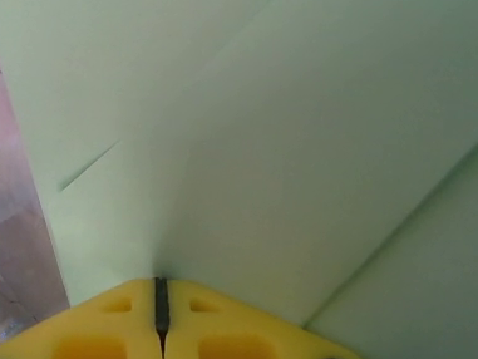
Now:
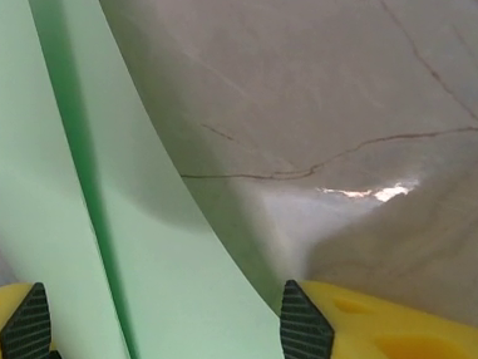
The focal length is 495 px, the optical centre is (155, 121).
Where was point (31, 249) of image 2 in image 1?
[47, 156]
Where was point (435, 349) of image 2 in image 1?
on the gripper
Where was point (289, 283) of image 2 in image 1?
on the gripper
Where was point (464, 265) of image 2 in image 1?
out of view
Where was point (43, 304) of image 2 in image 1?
on the gripper
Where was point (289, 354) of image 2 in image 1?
on the gripper
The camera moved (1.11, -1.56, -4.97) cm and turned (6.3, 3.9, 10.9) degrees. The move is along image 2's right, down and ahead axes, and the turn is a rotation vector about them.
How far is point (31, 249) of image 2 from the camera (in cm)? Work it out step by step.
Same point in image 1: (47, 156)
Lens distortion: small
Corrected for the turn = (47, 156) rotated by (-6.3, -3.9, -10.9) degrees = (23, 236)
Shift in y = 236 - 249 = -13 px
Pixels from centre = 236 - 121 = 115 px
Depth = (focal length * move down - pixels from centre * move ahead) / shift = (495 * (-1.56) - 115 * (-4.97)) / (-13) = (-772.2 - (-571.55)) / (-13) = -200.65 / (-13) = 15.4 cm
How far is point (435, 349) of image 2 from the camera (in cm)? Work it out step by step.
Same point in image 1: it moves with the camera, so can't triangulate
Depth: about 6.8 cm
